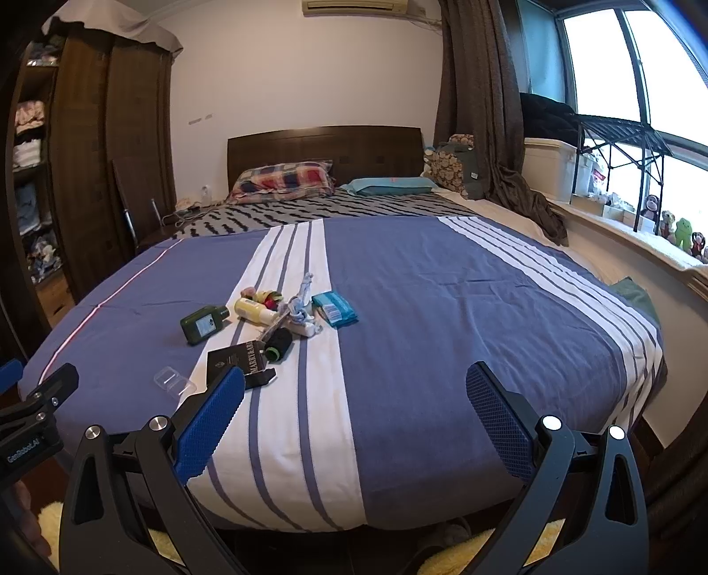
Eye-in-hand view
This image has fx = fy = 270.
(1) Depth reading at the surface at (443, 330)?
Solution: about 36.0 cm
(2) Depth reading at the surface at (541, 400)?
Solution: about 25.0 cm
(3) Depth reading at the surface at (462, 96)?
Solution: about 147.1 cm
